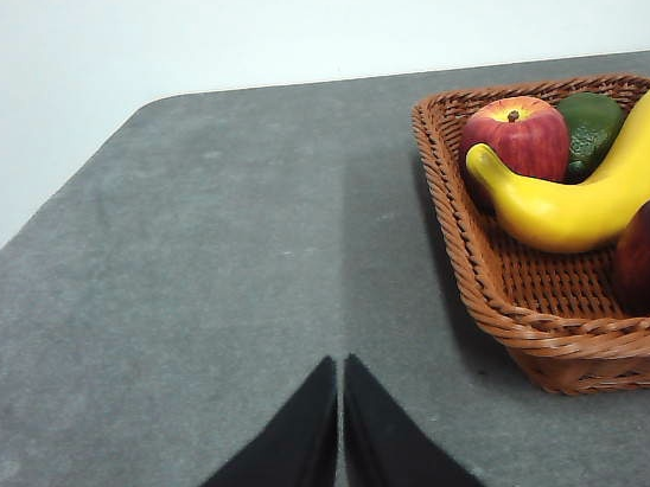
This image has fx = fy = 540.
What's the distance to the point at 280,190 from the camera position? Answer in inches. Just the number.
17.9
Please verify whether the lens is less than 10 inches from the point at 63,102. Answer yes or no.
No
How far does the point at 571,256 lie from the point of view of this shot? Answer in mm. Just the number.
316
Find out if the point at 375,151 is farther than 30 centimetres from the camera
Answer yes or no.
Yes
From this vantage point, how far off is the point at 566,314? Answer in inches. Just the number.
11.0
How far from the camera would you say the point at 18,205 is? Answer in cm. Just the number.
80.9
